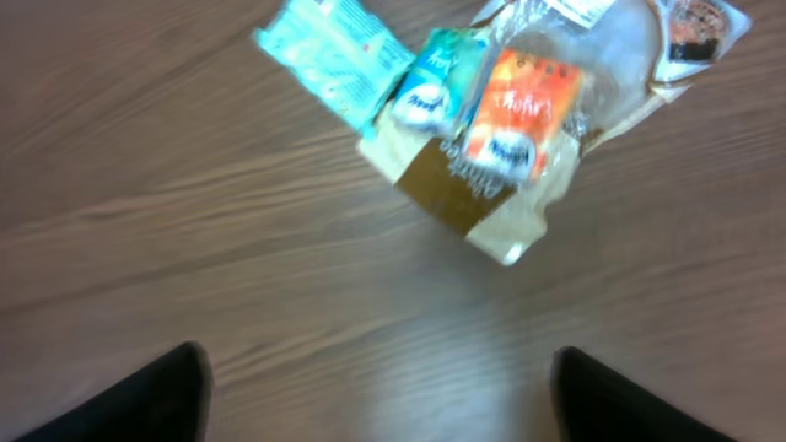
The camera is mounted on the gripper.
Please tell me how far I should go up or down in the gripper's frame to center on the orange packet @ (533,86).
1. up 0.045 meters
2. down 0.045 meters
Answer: 1
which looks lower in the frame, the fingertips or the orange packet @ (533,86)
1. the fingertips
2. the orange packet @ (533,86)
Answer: 1
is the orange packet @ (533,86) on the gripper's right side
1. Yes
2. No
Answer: 1
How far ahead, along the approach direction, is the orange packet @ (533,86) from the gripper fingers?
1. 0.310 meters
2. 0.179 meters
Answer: 2
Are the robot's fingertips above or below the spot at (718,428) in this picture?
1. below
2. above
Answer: 2
